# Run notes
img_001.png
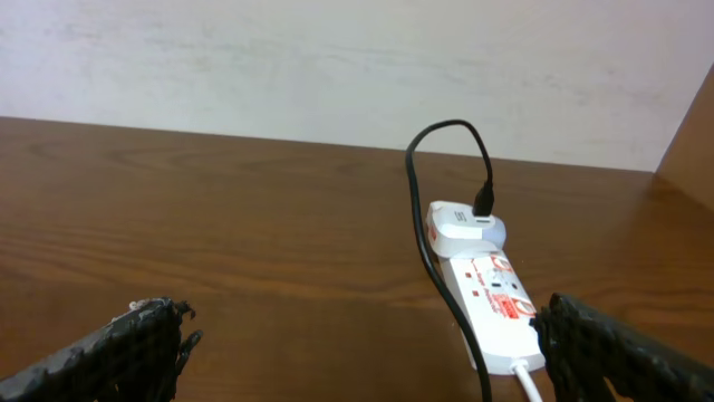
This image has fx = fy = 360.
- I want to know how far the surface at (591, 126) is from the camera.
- ~61.1 centimetres
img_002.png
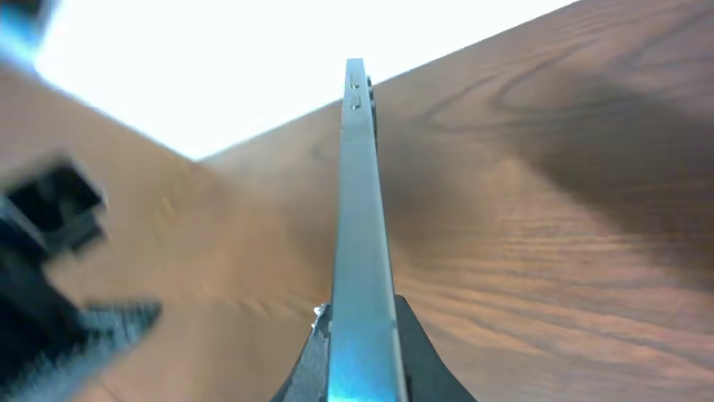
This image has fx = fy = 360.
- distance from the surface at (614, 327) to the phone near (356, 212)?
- ~23.9 centimetres
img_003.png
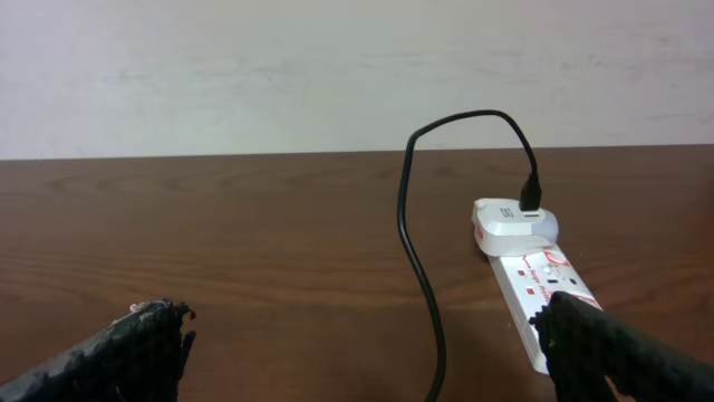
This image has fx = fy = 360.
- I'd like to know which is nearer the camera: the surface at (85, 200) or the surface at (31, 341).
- The surface at (31, 341)
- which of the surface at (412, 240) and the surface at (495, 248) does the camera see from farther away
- The surface at (412, 240)
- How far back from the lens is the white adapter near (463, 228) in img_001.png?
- ~34.3 centimetres
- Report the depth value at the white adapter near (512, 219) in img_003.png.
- ~33.3 centimetres
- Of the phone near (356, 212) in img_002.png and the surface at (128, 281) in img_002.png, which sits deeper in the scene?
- The surface at (128, 281) in img_002.png
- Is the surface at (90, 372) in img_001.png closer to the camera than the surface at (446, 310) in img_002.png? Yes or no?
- Yes
